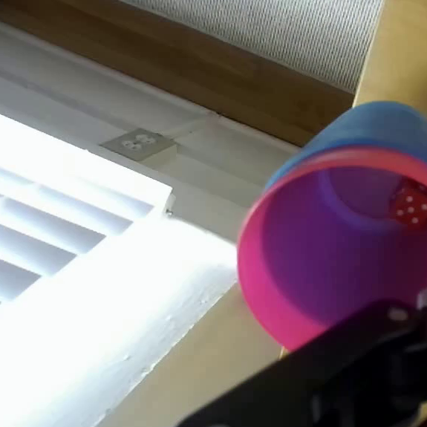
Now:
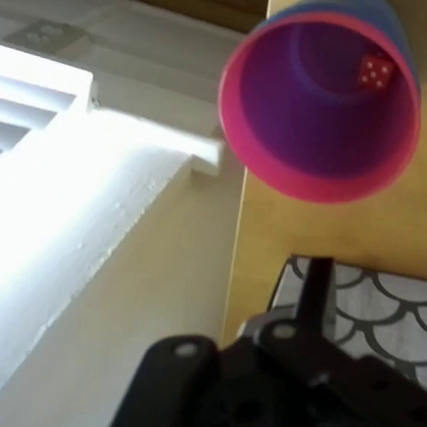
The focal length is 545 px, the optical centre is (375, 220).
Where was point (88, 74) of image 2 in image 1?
[167, 187]
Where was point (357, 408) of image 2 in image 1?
on the gripper
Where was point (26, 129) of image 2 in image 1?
[103, 236]
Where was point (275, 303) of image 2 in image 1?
out of view
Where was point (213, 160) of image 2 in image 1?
hidden
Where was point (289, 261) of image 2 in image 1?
hidden
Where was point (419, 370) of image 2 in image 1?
out of view
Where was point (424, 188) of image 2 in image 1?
out of view
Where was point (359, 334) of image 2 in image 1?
out of view
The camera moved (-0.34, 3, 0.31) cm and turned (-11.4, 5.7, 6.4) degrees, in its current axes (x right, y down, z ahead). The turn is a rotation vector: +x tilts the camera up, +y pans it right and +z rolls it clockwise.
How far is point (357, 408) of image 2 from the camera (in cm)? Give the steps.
Match in image 1: it moves with the camera, so can't triangulate
Depth by eye ≈ 8.5 cm
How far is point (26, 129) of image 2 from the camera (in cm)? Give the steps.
Match in image 1: (103, 236)
Lens distortion: small
Without the rotation = (103, 236) rotated by (11.4, -5.7, -6.4) degrees = (26, 160)
Shift in y = 160 − 129 = 31 px
Pixels from centre = 160 − 220 = -60 px
Depth = (focal length × move down − pixels from centre × move ahead) ÷ shift = (545 × 3 − (-60) × 0.31) ÷ 31 = (1635 − (-18.6)) ÷ 31 = 1653.6 ÷ 31 = 53.3 cm
